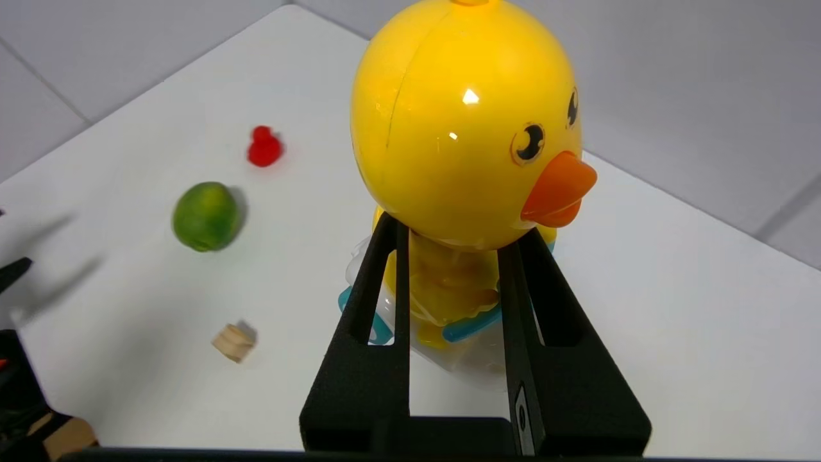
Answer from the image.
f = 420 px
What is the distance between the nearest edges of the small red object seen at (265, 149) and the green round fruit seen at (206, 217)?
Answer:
73 millimetres.
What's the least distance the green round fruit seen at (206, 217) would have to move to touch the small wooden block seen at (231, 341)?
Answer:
96 millimetres.
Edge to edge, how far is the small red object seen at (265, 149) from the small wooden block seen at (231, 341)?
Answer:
226 millimetres.
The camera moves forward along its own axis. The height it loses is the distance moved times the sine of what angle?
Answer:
57°.
